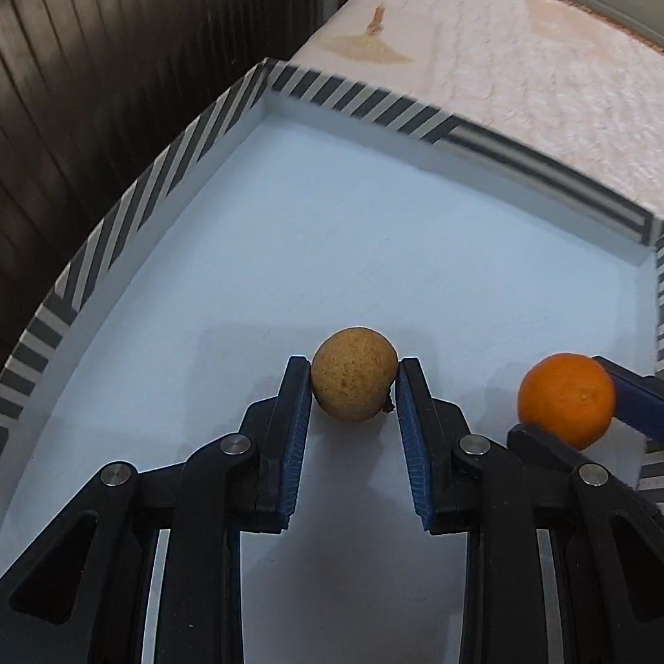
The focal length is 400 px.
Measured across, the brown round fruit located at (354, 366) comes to 23 millimetres.
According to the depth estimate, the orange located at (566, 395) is 95 millimetres from the camera.
